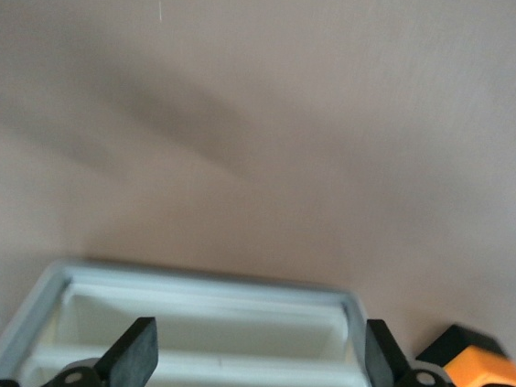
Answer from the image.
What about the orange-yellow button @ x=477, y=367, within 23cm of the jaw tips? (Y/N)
N
